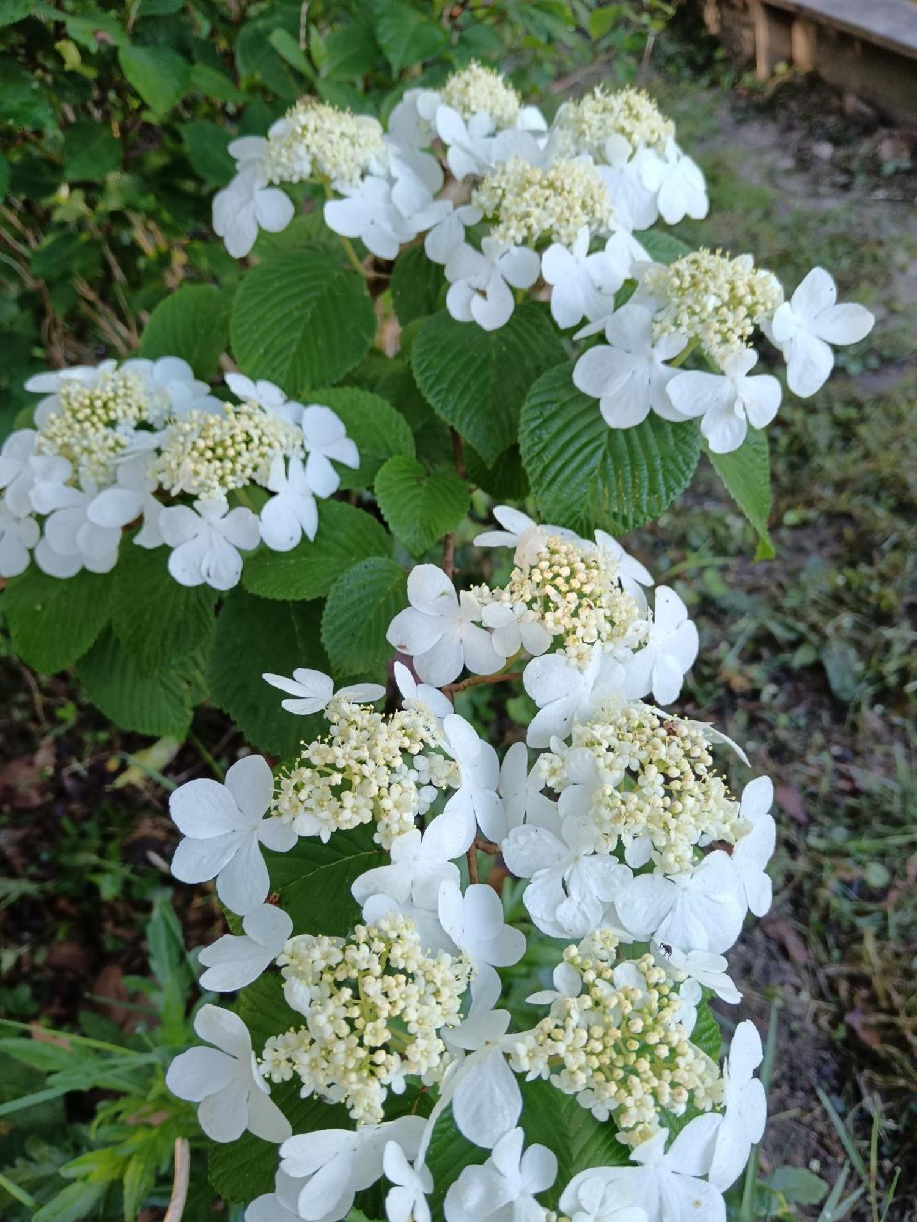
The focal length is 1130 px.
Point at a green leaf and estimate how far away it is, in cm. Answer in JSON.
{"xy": [599, 459], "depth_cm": 31.9}
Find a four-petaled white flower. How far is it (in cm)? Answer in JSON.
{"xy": [740, 1107], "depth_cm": 23.3}
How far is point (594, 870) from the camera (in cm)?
24.3
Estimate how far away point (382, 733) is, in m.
0.242
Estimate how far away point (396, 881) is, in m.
0.237
